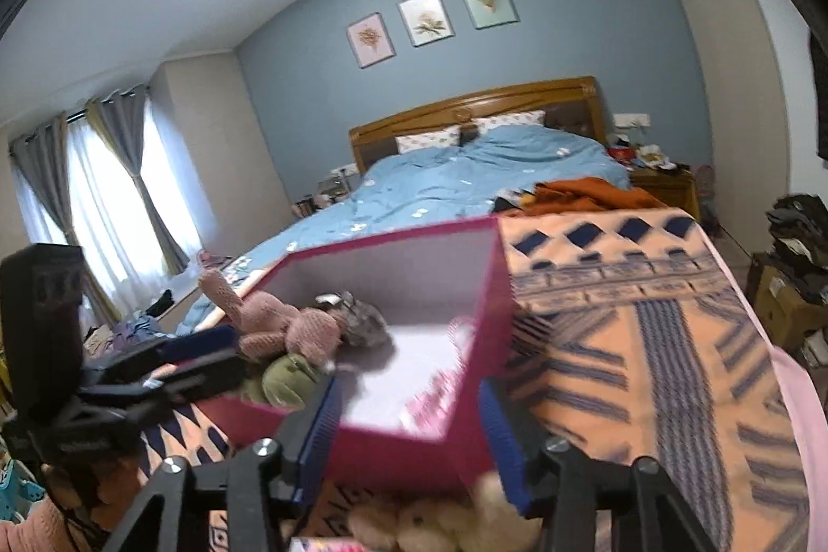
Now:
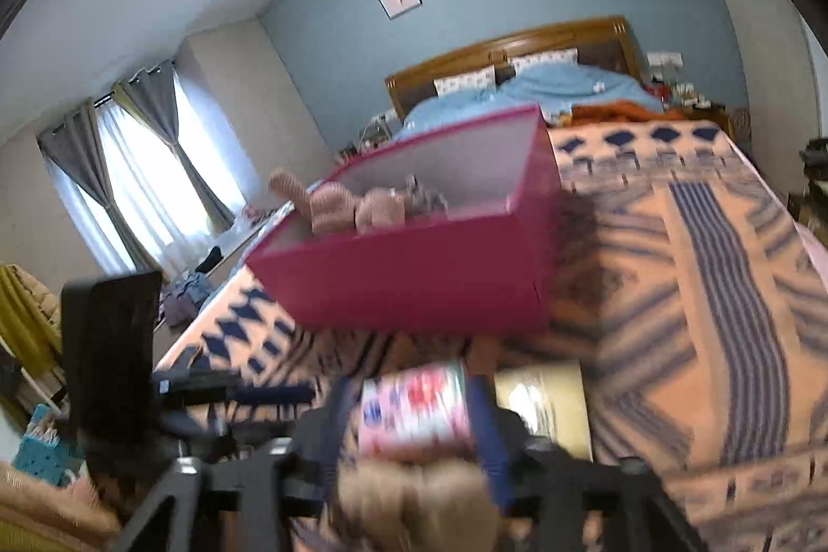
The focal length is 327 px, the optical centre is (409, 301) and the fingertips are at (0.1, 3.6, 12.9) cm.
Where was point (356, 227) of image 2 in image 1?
[285, 350]
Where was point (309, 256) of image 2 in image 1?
[236, 405]
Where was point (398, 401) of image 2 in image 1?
out of view
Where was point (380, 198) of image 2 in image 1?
[312, 323]
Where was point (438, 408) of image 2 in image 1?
out of view
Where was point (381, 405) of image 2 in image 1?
out of view
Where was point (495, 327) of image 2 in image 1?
[426, 490]
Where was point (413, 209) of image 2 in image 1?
[349, 330]
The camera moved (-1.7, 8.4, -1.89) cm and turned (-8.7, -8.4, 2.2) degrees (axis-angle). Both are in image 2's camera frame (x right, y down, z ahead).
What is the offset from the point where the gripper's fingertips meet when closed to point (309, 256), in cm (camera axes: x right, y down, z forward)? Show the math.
Same point in image 1: (236, 405)
Lens distortion: too large to triangulate
Estimated depth ≈ 25.2 cm
Right of the camera ≈ -8.0 cm
Down from the camera ≈ -3.7 cm
Offset = (right, down, depth) − fingertips = (-8.0, -3.7, 25.2) − (0.1, 3.6, 12.9) = (-8.1, -7.3, 12.3) cm
Would the fingertips close on that exact spot? no
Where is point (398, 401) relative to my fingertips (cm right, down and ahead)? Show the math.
Same point in image 1: out of view, so can't triangulate
Estimated depth ≈ 19.9 cm
Right of the camera ≈ -0.7 cm
Down from the camera ≈ 6.3 cm
Offset = (right, down, depth) − fingertips = (-0.7, 6.3, 19.9) − (0.1, 3.6, 12.9) = (-0.8, 2.7, 7.0) cm
Would the fingertips close on that exact spot? no
